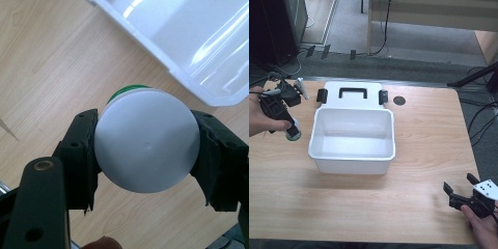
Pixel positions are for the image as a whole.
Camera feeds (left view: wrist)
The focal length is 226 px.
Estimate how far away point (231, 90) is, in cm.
27.7
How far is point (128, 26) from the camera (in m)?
0.157
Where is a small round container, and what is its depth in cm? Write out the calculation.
Location: (146, 146)
Opposite edges: (95, 140), (199, 140)
Size in the image = 199 - 95 = 104 px
Real size ≈ 4.2 cm
Depth = focal length * real size / size in the image = 226 * 4.2 / 104 = 9.1 cm
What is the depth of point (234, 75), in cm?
27.3
